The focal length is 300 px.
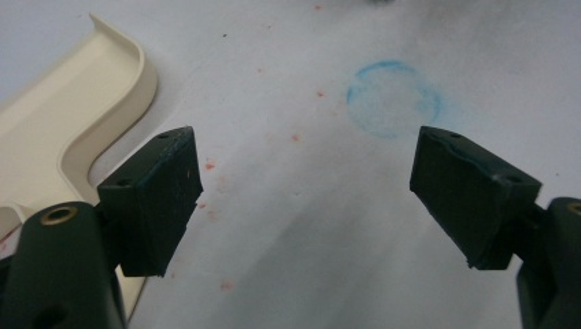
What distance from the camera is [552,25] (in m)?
0.15

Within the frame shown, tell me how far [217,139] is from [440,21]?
5.64 inches

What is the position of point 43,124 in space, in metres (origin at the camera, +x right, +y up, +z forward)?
(-0.156, 0.026, 0.186)

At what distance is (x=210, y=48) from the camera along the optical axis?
193 mm

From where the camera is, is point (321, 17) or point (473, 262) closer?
point (473, 262)

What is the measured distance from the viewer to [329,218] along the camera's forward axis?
0.13 meters

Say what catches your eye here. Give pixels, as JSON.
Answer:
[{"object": "faint blue ring", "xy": [392, 98]}]

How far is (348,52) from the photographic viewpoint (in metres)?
0.17

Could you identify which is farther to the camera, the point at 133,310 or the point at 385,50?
the point at 385,50

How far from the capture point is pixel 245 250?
0.13 metres

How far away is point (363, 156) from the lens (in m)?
0.14

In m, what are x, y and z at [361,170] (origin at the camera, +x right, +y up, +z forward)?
(0.032, -0.003, 0.137)

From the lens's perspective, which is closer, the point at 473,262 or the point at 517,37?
the point at 473,262

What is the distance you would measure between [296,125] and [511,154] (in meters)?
0.10

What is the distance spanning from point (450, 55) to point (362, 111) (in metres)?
0.06

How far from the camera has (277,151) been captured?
0.489 ft

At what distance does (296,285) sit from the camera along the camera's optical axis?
0.12 m

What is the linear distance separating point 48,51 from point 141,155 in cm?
21.6
